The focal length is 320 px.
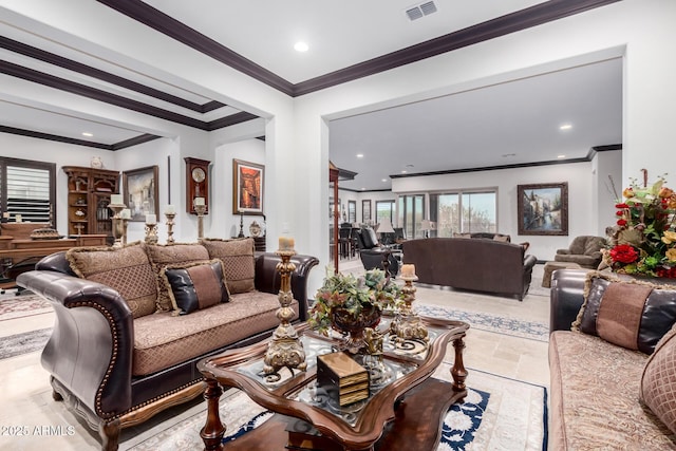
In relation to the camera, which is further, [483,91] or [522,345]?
[483,91]

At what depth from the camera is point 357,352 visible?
1.45m

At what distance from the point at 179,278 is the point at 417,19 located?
292cm

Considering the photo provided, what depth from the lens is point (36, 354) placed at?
2.70 metres

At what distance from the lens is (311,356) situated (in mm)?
1548

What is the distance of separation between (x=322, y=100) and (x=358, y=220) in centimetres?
1147

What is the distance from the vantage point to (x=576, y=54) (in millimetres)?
2613

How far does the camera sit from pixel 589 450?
955 mm

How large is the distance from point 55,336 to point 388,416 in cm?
206

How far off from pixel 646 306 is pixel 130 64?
3.99 meters

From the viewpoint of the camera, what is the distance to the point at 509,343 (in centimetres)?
296

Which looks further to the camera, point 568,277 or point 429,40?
point 429,40

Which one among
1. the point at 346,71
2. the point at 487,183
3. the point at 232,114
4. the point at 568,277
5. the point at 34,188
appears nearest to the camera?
the point at 568,277

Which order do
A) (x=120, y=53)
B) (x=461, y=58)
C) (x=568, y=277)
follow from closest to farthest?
(x=568, y=277) → (x=120, y=53) → (x=461, y=58)

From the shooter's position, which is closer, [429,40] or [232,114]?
[429,40]

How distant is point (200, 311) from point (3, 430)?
3.62 feet

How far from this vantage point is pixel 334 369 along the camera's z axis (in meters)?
1.21

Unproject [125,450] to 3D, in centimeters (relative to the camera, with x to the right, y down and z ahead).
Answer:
(-104, 110, 156)

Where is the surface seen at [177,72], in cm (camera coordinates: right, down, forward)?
(-150, -143, 300)

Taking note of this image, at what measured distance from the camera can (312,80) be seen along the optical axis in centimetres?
396

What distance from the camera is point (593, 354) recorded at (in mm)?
1584

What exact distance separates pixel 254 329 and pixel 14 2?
8.72 feet

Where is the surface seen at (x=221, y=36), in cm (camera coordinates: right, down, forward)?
(-113, -182, 310)
